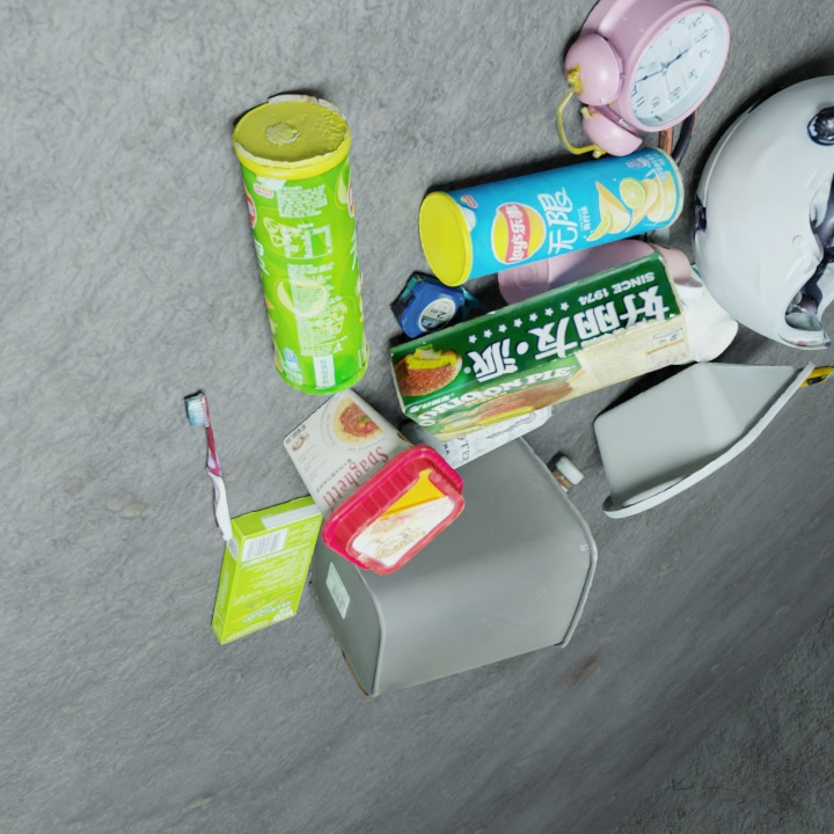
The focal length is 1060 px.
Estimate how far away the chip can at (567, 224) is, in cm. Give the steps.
Opposite edges: (421, 244), (683, 191)
Real size parallel to the image plane: about 21.1 cm
Size in pixels = sqrt((683 - 421)^2 + (244 - 191)^2) = 267 px
Depth = focal length * real size / size in pixels = 1060 * 21.1 / 267 = 83.8 cm
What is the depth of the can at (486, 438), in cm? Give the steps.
Opposite edges: (402, 432), (552, 416)
Real size parallel to the image plane: about 14.5 cm
Size in pixels = sqrt((552 - 402)^2 + (432 - 416)^2) = 151 px
Depth = focal length * real size / size in pixels = 1060 * 14.5 / 151 = 101.8 cm
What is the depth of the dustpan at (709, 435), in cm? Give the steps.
Opposite edges: (605, 477), (813, 365)
Real size parallel to the image plane: about 26.8 cm
Size in pixels = sqrt((813 - 605)^2 + (477 - 365)^2) = 236 px
Depth = focal length * real size / size in pixels = 1060 * 26.8 / 236 = 120.4 cm
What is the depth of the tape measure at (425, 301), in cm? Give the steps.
Opposite edges: (442, 283), (407, 338)
Real size parallel to the image plane: about 5.3 cm
Size in pixels = sqrt((442 - 407)^2 + (338 - 283)^2) = 65 px
Depth = focal length * real size / size in pixels = 1060 * 5.3 / 65 = 86.4 cm
